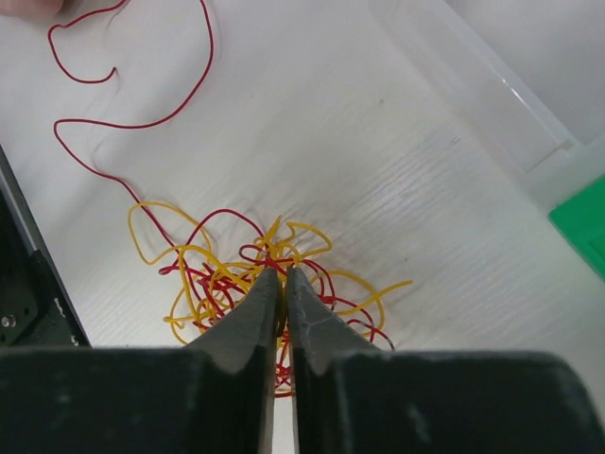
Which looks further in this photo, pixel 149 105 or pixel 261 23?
pixel 149 105

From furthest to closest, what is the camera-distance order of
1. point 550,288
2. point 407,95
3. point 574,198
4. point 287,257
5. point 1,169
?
point 1,169 > point 287,257 > point 407,95 > point 550,288 > point 574,198

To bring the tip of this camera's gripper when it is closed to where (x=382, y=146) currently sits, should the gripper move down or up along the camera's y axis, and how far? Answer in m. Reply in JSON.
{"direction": "up", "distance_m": 0.060}

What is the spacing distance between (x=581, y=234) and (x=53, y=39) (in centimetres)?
39.6

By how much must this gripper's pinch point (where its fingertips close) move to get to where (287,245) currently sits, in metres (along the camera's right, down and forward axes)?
(-0.001, -0.007, 0.085)

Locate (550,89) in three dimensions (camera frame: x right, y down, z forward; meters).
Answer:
(0.111, -0.061, 0.186)

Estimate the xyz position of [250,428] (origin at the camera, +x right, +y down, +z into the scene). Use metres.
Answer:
(-0.007, 0.029, 0.057)

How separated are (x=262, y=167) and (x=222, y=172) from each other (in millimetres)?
29

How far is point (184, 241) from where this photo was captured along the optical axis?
0.879 ft

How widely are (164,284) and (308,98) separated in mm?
153

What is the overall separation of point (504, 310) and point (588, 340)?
0.033 meters

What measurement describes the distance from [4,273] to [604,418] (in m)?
0.407

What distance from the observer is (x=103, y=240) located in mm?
300

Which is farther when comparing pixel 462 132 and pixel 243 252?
pixel 243 252

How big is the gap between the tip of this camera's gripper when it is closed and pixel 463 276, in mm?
98

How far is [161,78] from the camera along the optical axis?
0.929ft

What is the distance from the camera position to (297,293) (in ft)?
0.370

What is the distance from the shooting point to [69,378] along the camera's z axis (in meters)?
0.032

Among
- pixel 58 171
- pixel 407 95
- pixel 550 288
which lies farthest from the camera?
pixel 58 171

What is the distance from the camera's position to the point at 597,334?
17.5 centimetres

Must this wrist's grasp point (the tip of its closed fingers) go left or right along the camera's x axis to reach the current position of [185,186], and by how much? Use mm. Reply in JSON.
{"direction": "left", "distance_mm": 70}

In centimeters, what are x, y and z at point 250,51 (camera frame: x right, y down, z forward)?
(-3.2, -10.9, 25.3)

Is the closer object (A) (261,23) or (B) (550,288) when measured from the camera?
(B) (550,288)

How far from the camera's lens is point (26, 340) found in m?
0.326

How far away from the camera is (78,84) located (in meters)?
0.319

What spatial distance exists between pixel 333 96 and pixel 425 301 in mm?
121

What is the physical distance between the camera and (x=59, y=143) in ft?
1.071
